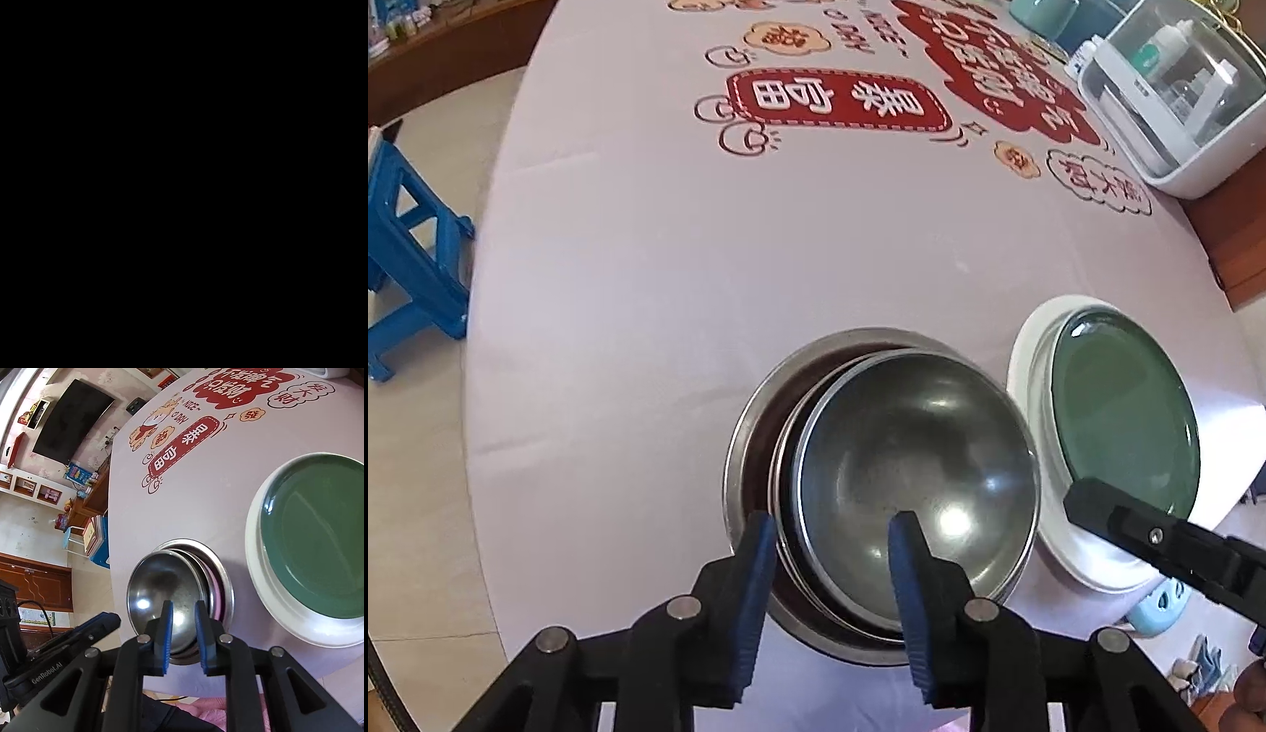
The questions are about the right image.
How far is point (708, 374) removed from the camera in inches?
9.30

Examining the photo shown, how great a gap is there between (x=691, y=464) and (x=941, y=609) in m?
0.169

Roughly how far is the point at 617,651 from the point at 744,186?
286 mm

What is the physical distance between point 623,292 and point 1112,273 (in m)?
0.427

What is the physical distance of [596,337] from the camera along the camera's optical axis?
229mm

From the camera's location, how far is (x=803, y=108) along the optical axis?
33.5cm

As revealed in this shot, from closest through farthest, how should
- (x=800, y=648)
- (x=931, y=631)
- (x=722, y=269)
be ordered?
(x=931, y=631), (x=800, y=648), (x=722, y=269)

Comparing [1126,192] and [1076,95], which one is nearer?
[1126,192]

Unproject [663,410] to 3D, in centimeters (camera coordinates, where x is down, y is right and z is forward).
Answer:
(2.2, -8.1, 22.3)

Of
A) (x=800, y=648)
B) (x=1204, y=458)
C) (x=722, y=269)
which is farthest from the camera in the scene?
(x=1204, y=458)

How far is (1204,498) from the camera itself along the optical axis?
308 millimetres

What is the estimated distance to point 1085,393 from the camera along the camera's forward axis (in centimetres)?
25.9

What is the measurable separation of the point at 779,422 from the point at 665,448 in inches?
3.27

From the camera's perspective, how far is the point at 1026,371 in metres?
0.264

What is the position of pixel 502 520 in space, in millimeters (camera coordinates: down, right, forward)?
(75, -166, 181)

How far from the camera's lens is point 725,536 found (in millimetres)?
208

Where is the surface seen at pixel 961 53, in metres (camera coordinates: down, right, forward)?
(-0.421, 0.185, 0.463)

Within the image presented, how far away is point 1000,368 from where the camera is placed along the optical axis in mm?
285

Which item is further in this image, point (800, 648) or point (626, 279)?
point (626, 279)

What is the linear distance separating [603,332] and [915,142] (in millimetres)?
296

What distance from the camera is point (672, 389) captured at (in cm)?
22.8

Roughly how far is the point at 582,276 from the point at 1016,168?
0.393 metres
